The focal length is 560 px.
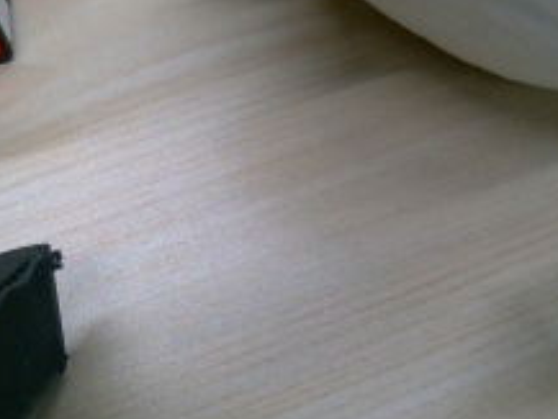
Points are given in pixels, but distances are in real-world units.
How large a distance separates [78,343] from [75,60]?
68 millimetres

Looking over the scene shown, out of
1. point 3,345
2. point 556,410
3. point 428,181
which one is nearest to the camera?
point 3,345

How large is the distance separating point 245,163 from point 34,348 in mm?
57

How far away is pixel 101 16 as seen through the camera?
0.138m

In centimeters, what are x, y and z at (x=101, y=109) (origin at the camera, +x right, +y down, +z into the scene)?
(-3.9, -2.2, 12.4)

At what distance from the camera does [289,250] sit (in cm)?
10.7

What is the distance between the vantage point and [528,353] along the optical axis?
0.097 metres

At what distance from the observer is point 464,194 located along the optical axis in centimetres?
11.3

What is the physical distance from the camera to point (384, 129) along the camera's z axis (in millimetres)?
121

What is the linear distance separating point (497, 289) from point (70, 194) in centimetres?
8.5

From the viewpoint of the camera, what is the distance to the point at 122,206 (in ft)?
0.365

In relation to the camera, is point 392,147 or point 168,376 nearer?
point 168,376

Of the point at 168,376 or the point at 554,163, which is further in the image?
the point at 554,163

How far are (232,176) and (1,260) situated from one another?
4.9 cm

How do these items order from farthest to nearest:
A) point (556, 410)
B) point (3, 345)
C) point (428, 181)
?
point (428, 181)
point (556, 410)
point (3, 345)

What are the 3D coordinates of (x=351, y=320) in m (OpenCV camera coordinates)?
(0.013, 0.020, 0.100)

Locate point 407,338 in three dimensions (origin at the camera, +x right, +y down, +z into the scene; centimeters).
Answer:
(2.3, 2.3, 9.8)

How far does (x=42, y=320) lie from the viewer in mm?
78

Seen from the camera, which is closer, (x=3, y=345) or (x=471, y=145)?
(x=3, y=345)

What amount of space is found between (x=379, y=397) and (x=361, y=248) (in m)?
0.028

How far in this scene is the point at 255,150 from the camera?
11.8 centimetres

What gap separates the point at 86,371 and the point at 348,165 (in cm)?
6.4

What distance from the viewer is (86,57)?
13.1 centimetres
